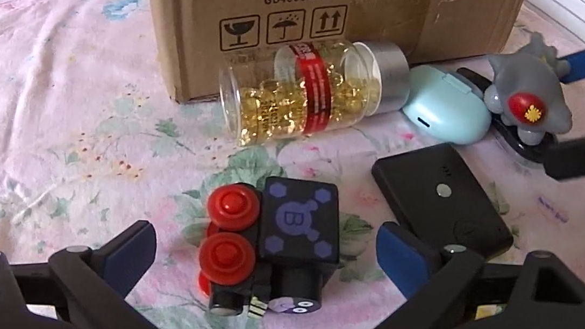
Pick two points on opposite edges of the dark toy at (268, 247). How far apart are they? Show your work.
Actual span ≈ 4.8 cm
Opposite edges: (200, 247), (339, 247)
Apparent span = 339 - 200 = 139 px
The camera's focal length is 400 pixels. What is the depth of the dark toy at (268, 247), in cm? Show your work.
Distance from the camera = focal length * actual span / apparent span = 400 * 4.8 / 139 = 13.8 cm
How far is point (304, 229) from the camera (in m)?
0.140
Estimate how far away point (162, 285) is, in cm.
14.9
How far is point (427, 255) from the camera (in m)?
0.106
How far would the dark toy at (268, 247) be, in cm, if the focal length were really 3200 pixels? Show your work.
Distance from the camera = focal length * actual span / apparent span = 3200 * 4.8 / 139 = 110.5 cm
